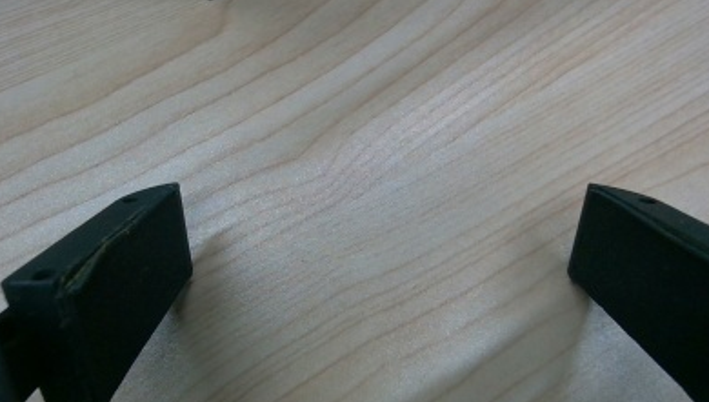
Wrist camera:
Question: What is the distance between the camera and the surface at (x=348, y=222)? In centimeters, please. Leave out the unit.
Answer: 13.4

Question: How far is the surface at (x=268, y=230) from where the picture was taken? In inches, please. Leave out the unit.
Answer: 5.2

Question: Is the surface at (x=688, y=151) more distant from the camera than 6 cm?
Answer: Yes.

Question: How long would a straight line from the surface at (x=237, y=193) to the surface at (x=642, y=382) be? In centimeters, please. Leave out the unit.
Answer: 13.9

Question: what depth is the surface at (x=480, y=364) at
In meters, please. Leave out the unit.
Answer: 0.118

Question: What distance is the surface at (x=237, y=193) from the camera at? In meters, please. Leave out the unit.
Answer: 0.138

